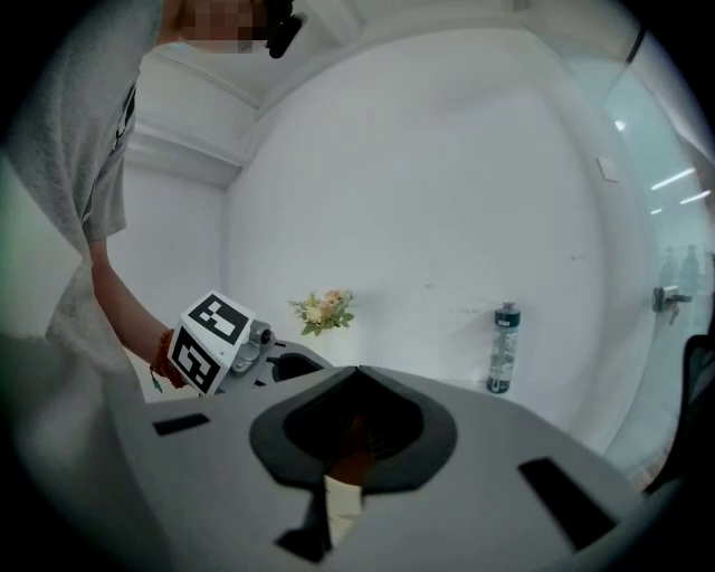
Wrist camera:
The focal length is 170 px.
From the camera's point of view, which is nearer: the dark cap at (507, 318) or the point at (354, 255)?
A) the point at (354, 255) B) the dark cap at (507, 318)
B
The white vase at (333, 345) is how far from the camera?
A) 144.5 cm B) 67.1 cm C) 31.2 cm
B
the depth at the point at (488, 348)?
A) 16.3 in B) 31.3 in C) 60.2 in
A
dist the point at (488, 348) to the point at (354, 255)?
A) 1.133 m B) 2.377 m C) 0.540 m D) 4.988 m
C
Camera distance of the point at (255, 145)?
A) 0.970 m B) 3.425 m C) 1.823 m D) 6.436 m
A
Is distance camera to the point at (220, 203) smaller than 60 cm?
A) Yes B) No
B
